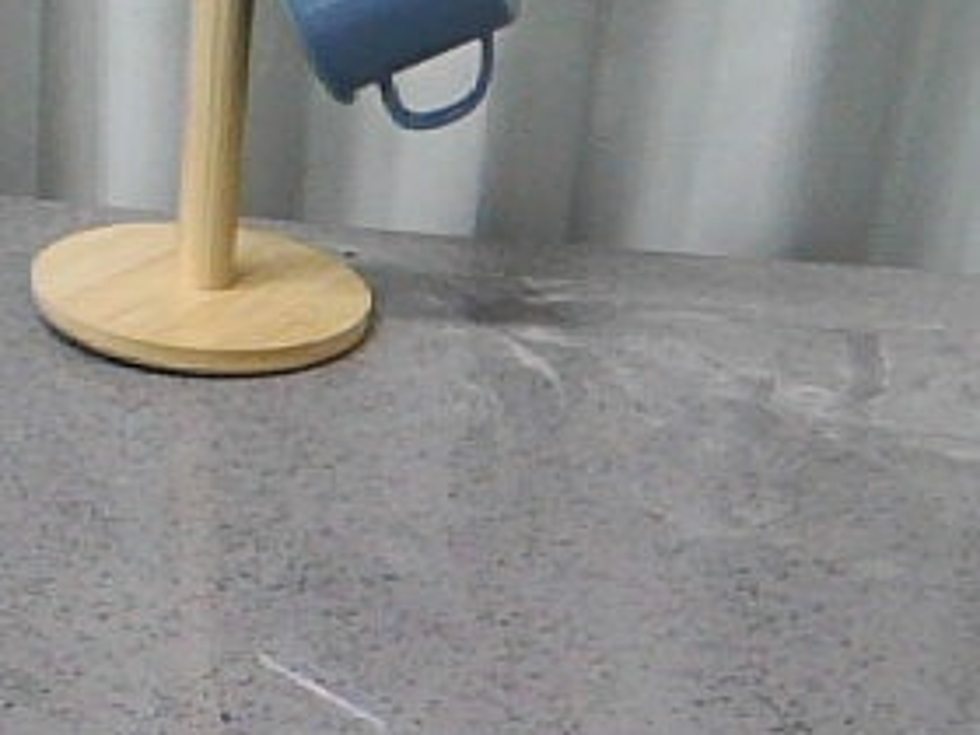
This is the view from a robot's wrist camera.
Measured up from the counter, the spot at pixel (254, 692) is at 0 mm.
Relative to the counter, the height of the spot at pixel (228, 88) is 86 mm.
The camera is 222 mm above the counter.
